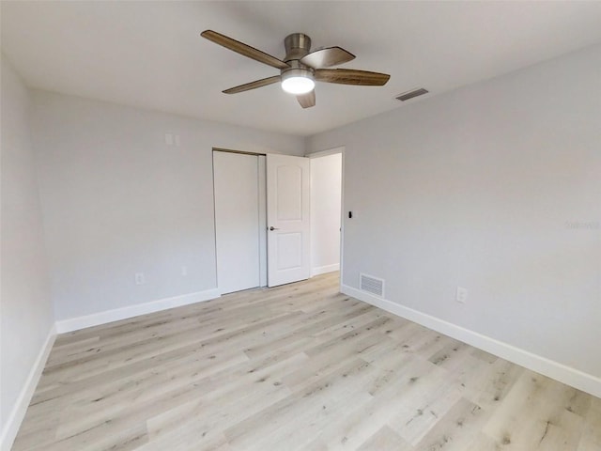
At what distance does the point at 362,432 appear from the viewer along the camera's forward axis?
4.94 feet

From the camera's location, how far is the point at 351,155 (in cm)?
347

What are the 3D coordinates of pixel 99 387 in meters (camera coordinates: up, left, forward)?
(-1.15, 1.43, 1.88)

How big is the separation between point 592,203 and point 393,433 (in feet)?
6.45

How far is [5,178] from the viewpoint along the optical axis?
1686mm

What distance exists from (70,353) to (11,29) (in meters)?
2.41

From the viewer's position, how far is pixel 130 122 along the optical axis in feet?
9.32

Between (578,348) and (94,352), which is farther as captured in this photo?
(94,352)

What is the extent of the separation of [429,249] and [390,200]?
0.70m

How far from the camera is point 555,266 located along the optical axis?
6.34 feet

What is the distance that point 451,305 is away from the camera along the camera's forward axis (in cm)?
256

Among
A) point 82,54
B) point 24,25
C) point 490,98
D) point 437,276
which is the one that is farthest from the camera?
point 437,276

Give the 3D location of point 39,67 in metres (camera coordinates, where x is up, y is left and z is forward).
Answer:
(1.20, 1.98, 2.00)

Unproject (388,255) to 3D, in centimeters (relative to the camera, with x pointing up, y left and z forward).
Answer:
(-35, -104, 311)

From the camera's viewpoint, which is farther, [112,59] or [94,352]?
[94,352]

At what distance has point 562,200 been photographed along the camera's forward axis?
1880 mm

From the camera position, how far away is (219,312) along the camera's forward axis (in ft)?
10.2

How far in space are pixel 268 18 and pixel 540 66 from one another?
2001 mm

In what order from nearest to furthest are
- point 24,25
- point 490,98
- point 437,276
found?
point 24,25 < point 490,98 < point 437,276

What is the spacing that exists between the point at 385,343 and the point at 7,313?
107 inches

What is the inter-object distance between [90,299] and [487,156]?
4.05m

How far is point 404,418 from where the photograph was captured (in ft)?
5.25

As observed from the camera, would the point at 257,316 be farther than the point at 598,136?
Yes
